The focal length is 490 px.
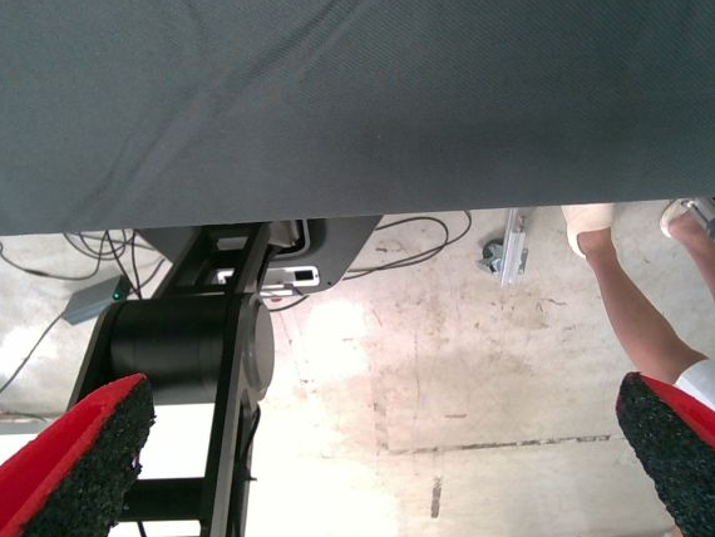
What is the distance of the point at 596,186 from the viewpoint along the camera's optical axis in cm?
20.7

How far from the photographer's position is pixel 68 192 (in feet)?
0.660

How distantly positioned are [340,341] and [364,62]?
67.69 inches

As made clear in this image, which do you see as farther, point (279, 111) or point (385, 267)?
point (385, 267)

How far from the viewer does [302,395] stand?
2.114m

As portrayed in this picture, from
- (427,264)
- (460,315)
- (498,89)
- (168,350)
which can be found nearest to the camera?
(498,89)

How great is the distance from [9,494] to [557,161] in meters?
0.201

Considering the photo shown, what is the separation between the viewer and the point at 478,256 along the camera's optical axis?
5.060ft

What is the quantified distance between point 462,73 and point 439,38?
0.050 feet

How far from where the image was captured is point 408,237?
1484mm

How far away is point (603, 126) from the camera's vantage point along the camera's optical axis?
0.188 m

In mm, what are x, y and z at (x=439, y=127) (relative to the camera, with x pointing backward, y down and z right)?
(-187, -54, 31)

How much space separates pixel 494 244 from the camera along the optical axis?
1.446m

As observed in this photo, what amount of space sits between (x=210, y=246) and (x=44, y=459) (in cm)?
76.5

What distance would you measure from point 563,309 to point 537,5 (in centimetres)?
173.5

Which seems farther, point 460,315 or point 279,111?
point 460,315

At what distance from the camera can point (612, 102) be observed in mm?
181

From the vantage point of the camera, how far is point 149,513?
1.299ft

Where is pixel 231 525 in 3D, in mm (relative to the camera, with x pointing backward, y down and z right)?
(-416, 226, -111)

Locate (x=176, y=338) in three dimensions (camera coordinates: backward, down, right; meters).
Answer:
(-0.503, 0.073, -0.191)

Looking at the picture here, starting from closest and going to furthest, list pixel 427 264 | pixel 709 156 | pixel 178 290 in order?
pixel 709 156
pixel 178 290
pixel 427 264

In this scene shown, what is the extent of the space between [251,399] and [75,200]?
0.347 metres

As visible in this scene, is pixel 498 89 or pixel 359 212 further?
pixel 359 212
